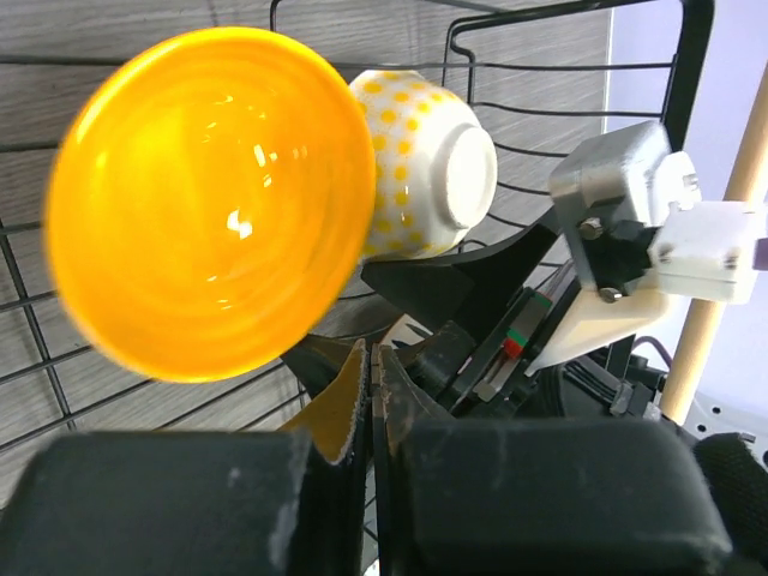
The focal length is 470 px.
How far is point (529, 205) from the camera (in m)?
0.470
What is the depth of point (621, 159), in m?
0.122
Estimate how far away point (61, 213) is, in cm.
13.0
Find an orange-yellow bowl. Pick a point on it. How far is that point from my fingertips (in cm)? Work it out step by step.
Where the fingertips would meet: pixel (374, 348), depth: about 14.9 cm
Orange-yellow bowl: pixel (209, 210), depth: about 19.2 cm
Ahead = object depth - fingertip depth = 19.2 - 14.9 = 4.3 cm
Right of the fingertips: about -6.9 cm
Down from the fingertips: about -5.1 cm
Distance = sqrt(ahead^2 + right^2 + down^2) = sqrt(4.3^2 + (-6.9)^2 + (-5.1)^2) = 9.6 cm
